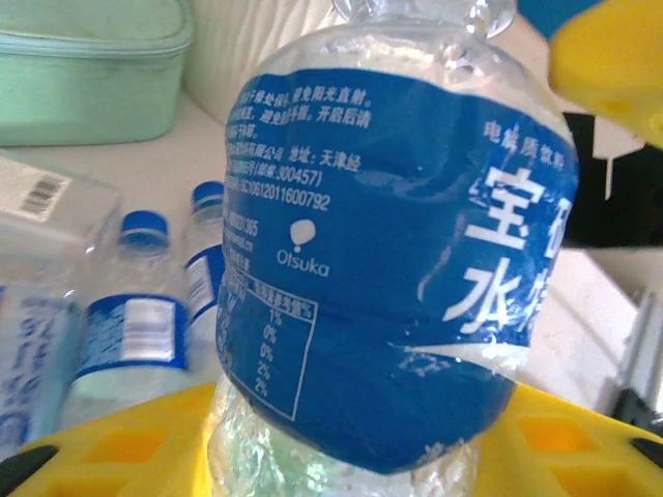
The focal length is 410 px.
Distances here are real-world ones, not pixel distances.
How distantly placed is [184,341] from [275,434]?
0.591ft

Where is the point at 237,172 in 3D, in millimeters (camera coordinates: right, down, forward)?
(-15, -12, 63)

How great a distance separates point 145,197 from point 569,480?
1.045 feet

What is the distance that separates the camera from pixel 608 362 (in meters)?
0.454

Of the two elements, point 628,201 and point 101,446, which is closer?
point 101,446

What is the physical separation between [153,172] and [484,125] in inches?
12.67

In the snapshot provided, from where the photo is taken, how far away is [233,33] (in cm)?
30.8

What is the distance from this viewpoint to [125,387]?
0.650ft

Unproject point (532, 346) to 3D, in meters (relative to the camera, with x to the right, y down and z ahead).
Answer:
(0.205, 0.101, 0.414)

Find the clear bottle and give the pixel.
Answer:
[394, 269]

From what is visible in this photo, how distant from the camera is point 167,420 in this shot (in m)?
0.072

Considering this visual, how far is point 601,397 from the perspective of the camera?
42.0cm

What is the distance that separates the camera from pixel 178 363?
212mm

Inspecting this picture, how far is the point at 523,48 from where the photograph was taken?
0.554 meters

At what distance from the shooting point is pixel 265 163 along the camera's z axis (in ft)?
0.192

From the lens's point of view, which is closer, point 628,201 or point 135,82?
point 628,201

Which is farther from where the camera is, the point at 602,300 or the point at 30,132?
the point at 602,300
